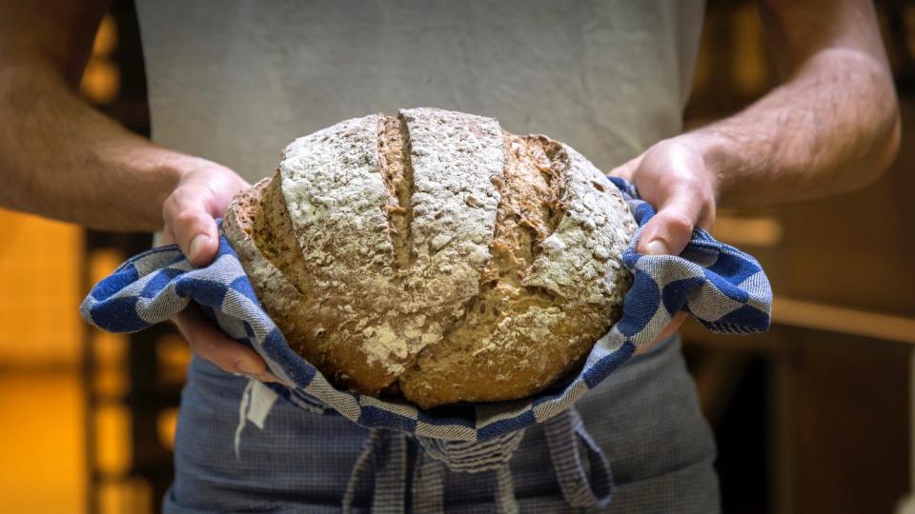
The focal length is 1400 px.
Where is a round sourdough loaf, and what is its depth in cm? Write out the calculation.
Location: (435, 254)
Edges: (226, 234), (629, 277)
Span in pixels = √((629 − 226)² + (277 − 234)²) = 405 px
Physical span ≈ 26.0 cm
Distance from the camera = focal length × physical span ÷ span in pixels = 1400 × 26.0 ÷ 405 = 89.9 cm
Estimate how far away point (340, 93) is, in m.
1.117
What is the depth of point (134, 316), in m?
0.879
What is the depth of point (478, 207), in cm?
90.3
